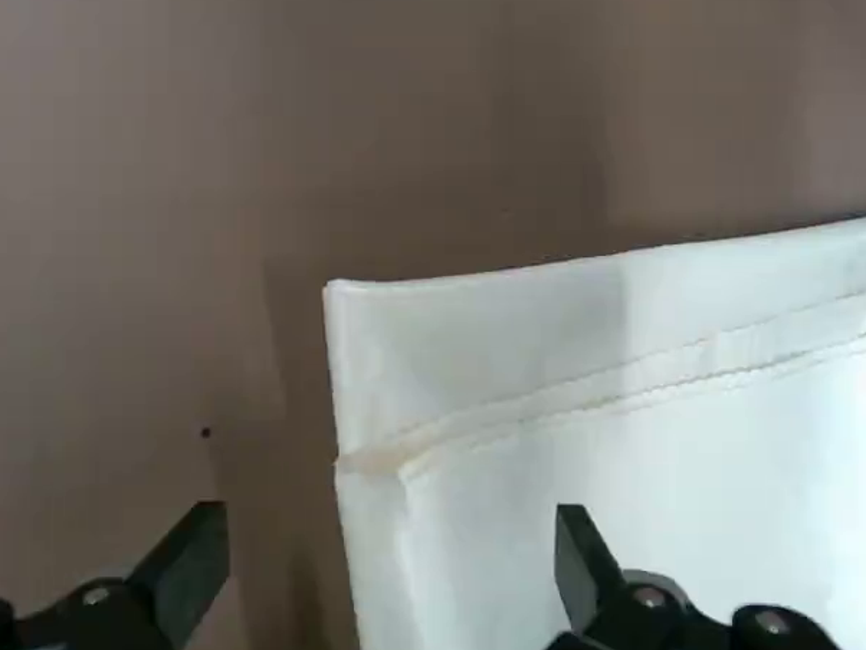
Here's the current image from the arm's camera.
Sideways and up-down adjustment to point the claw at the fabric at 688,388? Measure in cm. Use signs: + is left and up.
-12.2, +1.4

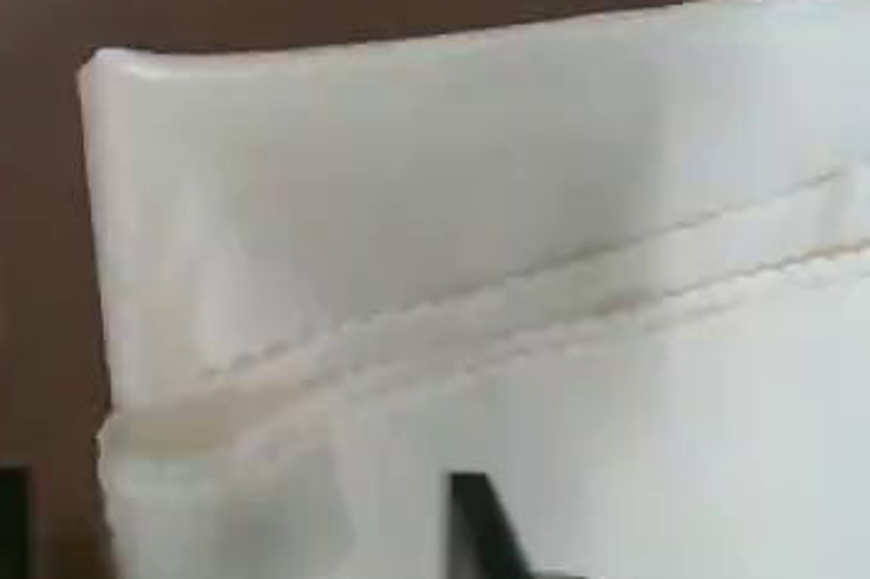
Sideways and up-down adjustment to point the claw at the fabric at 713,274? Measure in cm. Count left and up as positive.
-10.0, +2.6

